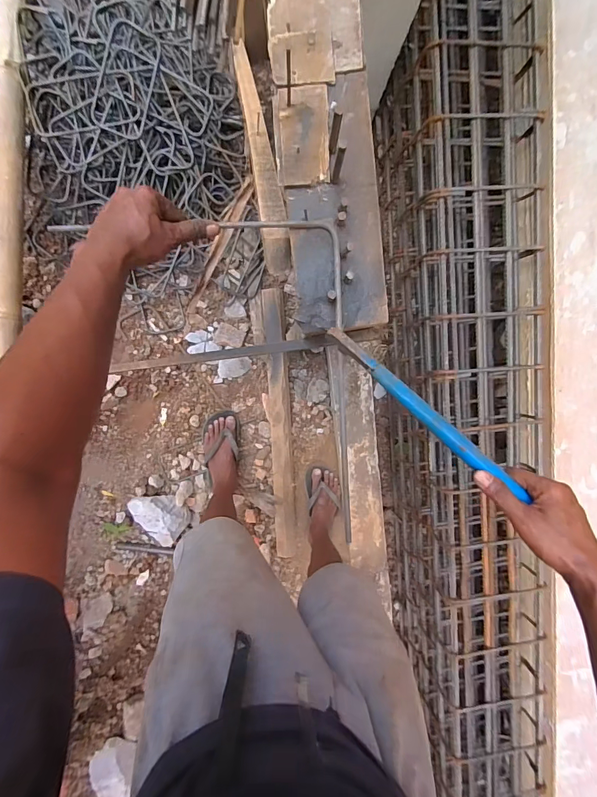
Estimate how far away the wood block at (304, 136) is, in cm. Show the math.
Edges: (299, 86), (304, 186)
Actual span across the view ≈ 12.8 cm
Span in the image = √((304 − 299)² + (186 − 86)²) = 100 px
Focal length ≈ 390 px
Distance from the camera = focal length × actual span / span in the image = 390 × 12.8 / 100 = 49.9 cm
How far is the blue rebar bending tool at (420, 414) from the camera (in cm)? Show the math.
Edges: (327, 330), (529, 505)
Actual span across the view ≈ 30.8 cm
Span in the image = √((529 − 327)² + (505 − 330)²) = 267 px
Distance from the camera = focal length × actual span / span in the image = 390 × 30.8 / 267 = 45.0 cm
